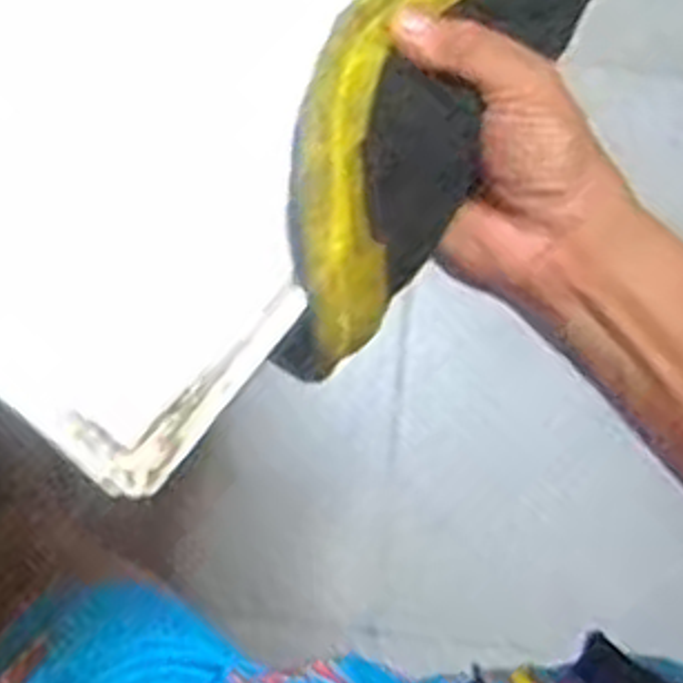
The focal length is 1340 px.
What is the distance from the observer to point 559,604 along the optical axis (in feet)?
4.191

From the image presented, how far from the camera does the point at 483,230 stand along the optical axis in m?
0.516

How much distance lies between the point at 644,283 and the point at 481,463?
0.800 metres

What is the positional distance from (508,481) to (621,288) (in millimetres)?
800

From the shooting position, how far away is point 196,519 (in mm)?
1307

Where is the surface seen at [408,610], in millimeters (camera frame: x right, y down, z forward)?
(61, 254, 1302)

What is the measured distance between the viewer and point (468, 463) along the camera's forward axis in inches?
50.36

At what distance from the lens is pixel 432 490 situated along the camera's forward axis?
1.290m

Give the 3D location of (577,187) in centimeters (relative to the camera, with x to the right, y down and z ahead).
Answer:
(8.5, -5.6, 49.5)

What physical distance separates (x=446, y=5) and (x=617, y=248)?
0.374 feet

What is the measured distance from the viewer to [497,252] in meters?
0.515

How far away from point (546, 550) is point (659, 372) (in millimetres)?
814

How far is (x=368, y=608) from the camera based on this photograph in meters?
1.305

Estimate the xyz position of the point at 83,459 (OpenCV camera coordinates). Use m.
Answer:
(-0.090, 0.041, 0.463)

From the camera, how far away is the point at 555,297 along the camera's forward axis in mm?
506

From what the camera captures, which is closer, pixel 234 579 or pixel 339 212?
pixel 339 212

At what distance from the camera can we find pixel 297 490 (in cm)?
130.3

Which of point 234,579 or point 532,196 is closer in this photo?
point 532,196

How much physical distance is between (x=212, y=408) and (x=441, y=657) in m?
0.871

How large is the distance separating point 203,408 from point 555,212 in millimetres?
147
